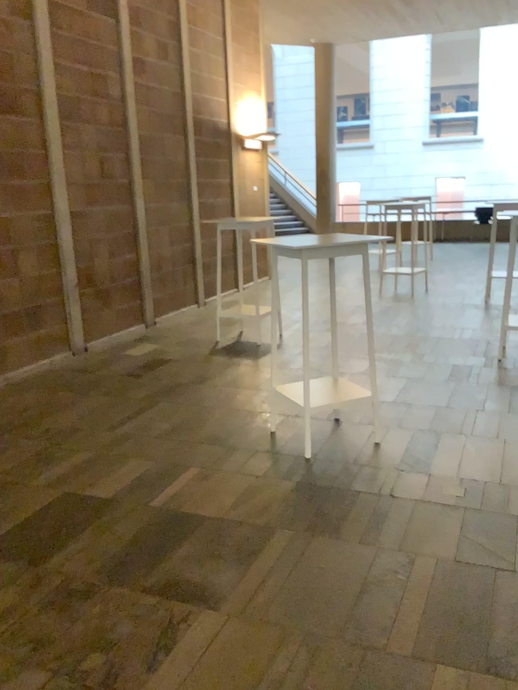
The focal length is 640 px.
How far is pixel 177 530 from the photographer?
2854mm

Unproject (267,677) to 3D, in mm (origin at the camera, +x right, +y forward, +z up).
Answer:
(27, 1988, -1028)

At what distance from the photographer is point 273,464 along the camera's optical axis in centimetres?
348

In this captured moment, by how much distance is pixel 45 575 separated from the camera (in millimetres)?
2568

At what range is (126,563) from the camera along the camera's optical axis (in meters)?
2.62

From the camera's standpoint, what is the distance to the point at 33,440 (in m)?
3.92

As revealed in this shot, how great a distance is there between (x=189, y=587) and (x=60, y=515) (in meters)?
0.89

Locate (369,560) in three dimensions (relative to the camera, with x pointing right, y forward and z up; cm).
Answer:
(44, 257, -86)

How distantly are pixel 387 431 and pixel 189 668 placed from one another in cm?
214

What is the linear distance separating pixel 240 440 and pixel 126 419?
2.83 feet

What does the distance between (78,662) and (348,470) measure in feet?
5.59

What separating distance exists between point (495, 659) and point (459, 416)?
2.18 metres

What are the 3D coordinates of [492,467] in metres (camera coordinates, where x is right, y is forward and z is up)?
(1.22, 3.34, -0.64)

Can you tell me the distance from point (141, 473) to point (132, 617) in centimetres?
120

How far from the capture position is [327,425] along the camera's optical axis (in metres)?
3.94

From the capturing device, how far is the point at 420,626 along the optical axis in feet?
7.13

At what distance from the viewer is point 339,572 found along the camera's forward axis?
250 centimetres

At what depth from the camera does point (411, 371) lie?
16.0 feet
